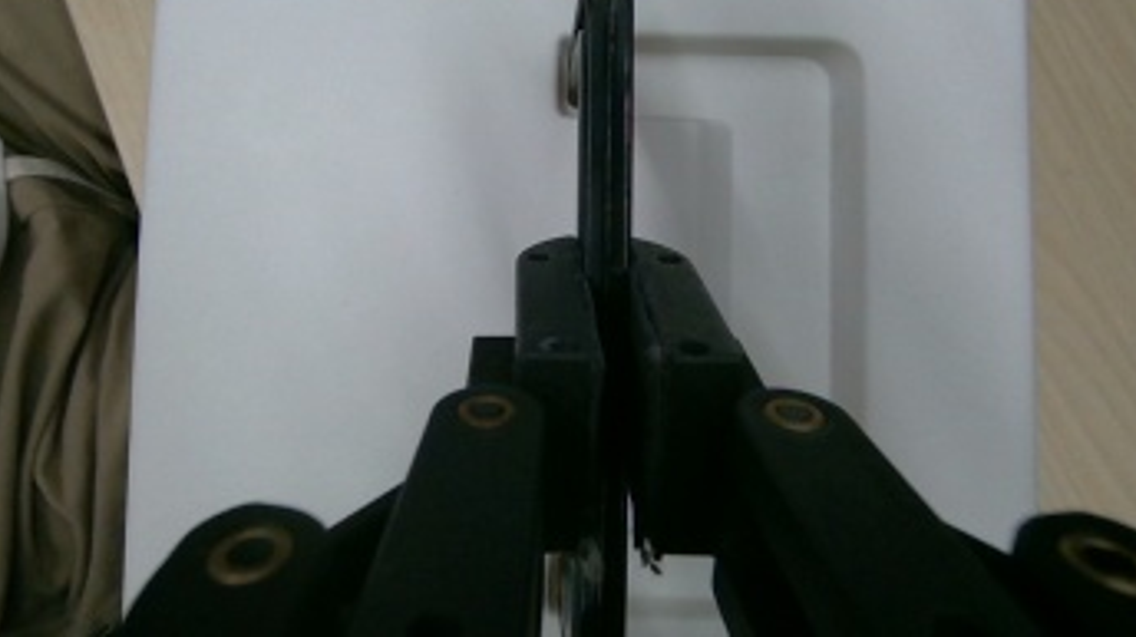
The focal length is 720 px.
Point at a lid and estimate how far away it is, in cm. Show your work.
Position in the image: (355, 94)
Endpoints: (143, 219), (1028, 219)
Apparent size = 1028 - 143 = 885 px
Physical size ~ 21.8 cm
Depth = focal length * physical size / apparent size = 720 * 21.8 / 885 = 17.7 cm
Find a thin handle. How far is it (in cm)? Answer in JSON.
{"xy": [605, 107], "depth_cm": 9.4}
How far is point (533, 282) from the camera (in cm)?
9.5
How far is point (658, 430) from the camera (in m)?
0.08
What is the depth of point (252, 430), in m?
0.18
